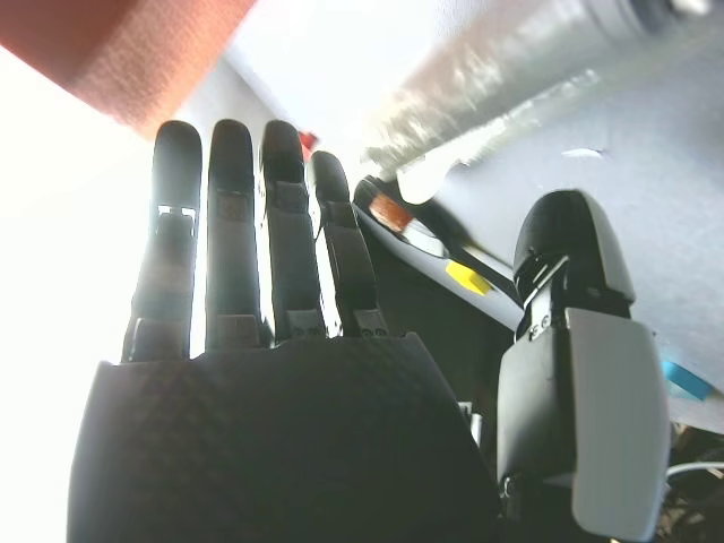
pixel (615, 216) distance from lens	16.9 cm
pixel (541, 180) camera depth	18.3 cm
